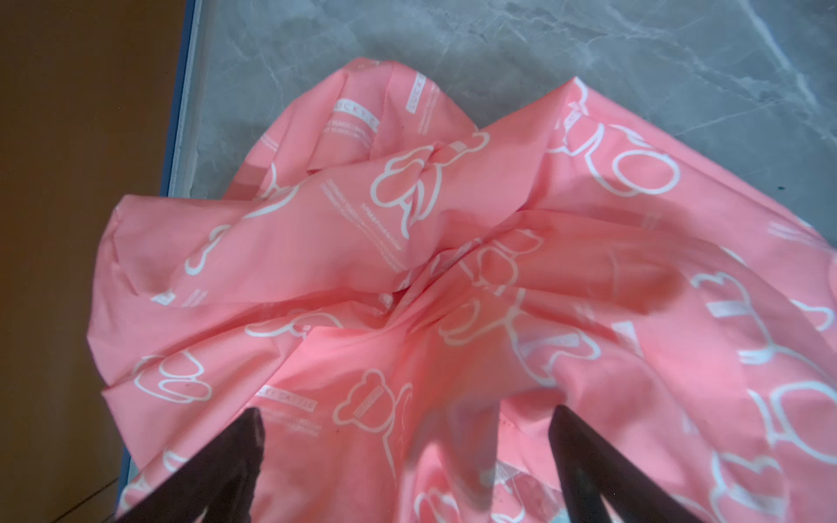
Query: From the tips of the fingers, how far is it to the cloth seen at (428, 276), in centimeters? Answer in JSON.
Result: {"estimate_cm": 6.9}
